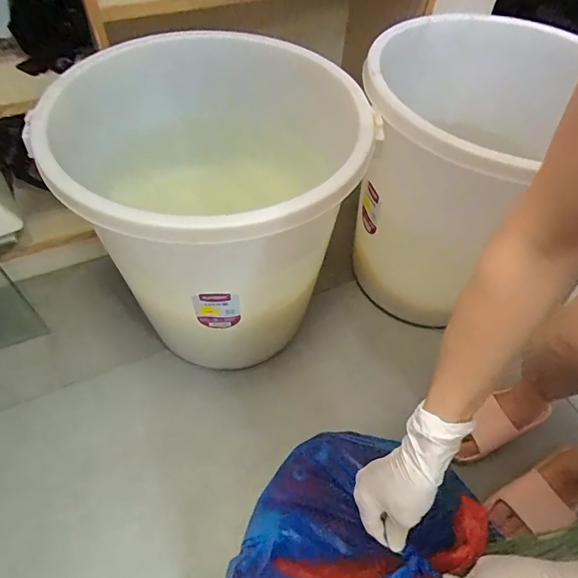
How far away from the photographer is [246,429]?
803 millimetres

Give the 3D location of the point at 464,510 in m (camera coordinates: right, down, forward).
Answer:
(0.190, 0.240, 0.464)

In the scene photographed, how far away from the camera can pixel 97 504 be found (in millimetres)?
721

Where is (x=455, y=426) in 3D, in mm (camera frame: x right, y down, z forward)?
(150, 124, 387)

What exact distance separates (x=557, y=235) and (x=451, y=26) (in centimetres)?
63.9

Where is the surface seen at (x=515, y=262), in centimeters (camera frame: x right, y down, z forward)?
(18.0, -2.1, 34.2)

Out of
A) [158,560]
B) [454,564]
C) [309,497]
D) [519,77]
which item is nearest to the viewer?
[454,564]

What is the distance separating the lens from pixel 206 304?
636 millimetres

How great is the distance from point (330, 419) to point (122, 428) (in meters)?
0.39

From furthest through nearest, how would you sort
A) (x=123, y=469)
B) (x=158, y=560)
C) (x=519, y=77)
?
(x=519, y=77) → (x=123, y=469) → (x=158, y=560)

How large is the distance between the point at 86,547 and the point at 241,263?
1.724ft

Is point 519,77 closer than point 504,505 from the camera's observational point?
No

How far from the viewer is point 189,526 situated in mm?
709

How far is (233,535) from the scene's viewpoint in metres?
0.70

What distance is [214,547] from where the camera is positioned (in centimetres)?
69.2

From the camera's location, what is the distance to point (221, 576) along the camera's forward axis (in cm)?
66.8

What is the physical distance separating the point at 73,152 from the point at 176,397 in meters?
0.48

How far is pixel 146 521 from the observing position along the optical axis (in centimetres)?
71.2

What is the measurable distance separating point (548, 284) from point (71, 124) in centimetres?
56.8

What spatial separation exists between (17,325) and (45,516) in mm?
378

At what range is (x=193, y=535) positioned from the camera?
702mm

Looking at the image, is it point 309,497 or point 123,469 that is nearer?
point 309,497
